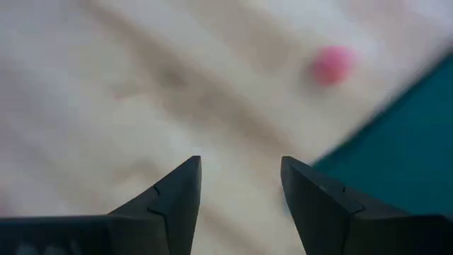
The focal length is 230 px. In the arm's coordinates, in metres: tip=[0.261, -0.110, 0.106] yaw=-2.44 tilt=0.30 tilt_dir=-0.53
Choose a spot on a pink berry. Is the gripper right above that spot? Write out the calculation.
Pink berry: pixel (333, 64)
Where the gripper would land: (249, 136)
Offset right in the image ~ 0.073 m
Offset up in the image ~ 0.066 m
Image right, in the arm's axes = (cos(yaw), sin(yaw)) = (cos(-2.44), sin(-2.44)) = (-0.764, -0.645)
Image up, in the arm's axes = (-sin(yaw), cos(yaw)) = (0.645, -0.764)
Move = offset right * image right + offset up * image up = 0.073 * (-0.764, -0.645) + 0.066 * (0.645, -0.764) = (-0.013, -0.098) m
Target = tip + move = (0.261, -0.110) + (-0.013, -0.098) = (0.248, -0.208) m
Length of the move = sqrt((-0.013)**2 + (-0.098)**2) = 0.099 m
Lined up (within 0.02 m)? 0.099 >= 0.02, so no
